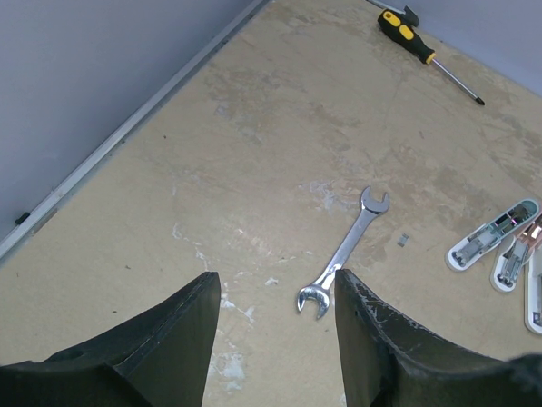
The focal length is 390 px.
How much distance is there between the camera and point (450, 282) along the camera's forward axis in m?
0.41

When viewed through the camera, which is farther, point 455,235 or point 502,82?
point 502,82

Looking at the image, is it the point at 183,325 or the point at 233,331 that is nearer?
the point at 183,325

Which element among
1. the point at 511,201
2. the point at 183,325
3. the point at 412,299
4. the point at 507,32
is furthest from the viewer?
the point at 507,32

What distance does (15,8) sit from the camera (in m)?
0.31

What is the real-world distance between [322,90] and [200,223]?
0.795 feet

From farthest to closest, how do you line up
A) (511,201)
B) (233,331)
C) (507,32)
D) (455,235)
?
(507,32), (511,201), (455,235), (233,331)

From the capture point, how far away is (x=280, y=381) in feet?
1.16

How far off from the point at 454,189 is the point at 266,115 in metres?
0.25

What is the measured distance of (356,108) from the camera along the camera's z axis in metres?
0.51

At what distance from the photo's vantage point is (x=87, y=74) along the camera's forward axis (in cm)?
41.3

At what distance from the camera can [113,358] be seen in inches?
2.76

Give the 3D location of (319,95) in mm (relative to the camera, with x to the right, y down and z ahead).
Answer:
(63, -139, 506)

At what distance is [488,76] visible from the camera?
56.6cm

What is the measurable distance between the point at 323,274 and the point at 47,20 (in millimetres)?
336

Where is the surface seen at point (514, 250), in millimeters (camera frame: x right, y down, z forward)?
(276, 53, 420)

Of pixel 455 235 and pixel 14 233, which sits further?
pixel 455 235

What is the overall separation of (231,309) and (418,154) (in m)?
0.30

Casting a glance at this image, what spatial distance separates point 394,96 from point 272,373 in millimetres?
383

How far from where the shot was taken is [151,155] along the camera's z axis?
1.438ft

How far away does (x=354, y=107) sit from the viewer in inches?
19.87

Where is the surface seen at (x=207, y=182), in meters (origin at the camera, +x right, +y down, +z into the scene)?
(-0.068, -0.023, 0.432)

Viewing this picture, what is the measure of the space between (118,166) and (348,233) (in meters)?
0.26
